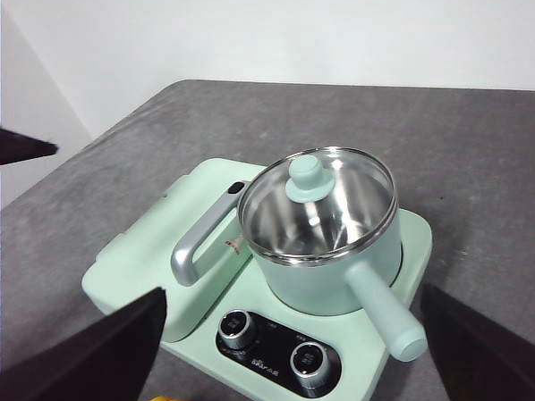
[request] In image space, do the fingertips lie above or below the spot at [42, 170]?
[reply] below
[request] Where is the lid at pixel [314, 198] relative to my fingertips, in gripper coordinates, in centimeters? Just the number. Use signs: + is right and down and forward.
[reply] 1.9, 5.6, 23.6
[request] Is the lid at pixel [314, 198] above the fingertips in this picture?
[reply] yes
